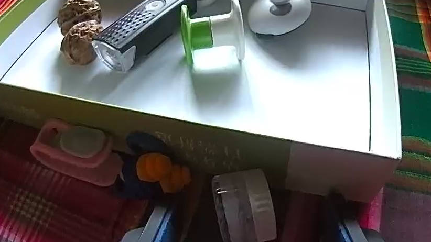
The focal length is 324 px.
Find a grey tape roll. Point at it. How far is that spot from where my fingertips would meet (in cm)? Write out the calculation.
Where the fingertips would meet: at (251, 209), depth ≈ 12.9 cm
Grey tape roll: at (246, 209), depth ≈ 10.1 cm
Forward = object depth − fingertip depth = 10.1 − 12.9 = -2.8 cm
Right of the fingertips ≈ -0.2 cm
Down from the fingertips ≈ -0.8 cm
Straight-line distance = √(forward² + right² + down²) = √((-2.8)² + (-0.2)² + (-0.8)²) = 2.9 cm
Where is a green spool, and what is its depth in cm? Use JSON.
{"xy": [204, 31], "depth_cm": 15.9}
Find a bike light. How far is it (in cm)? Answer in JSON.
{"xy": [141, 28], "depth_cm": 16.5}
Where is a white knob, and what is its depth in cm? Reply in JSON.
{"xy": [280, 10], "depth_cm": 17.6}
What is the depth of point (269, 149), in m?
0.11
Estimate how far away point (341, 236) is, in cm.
9.5
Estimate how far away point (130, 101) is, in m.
0.16
